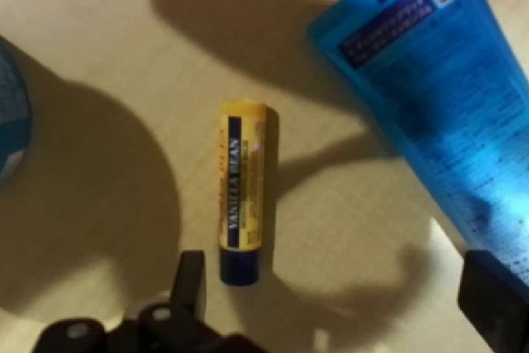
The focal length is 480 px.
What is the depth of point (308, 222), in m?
0.185
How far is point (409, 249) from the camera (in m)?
0.188
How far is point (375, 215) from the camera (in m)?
0.184
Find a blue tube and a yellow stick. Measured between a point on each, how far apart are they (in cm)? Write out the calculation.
Blue tube: pixel (467, 139), depth ≈ 15.5 cm
Yellow stick: pixel (242, 188), depth ≈ 16.5 cm
Difference across the image ≈ 7.5 cm
Depth difference = 16.5 - 15.5 = 1.0 cm
Total distance = √(difference across the image² + depth difference²) = √(7.5² + 1.0²) = 7.6 cm
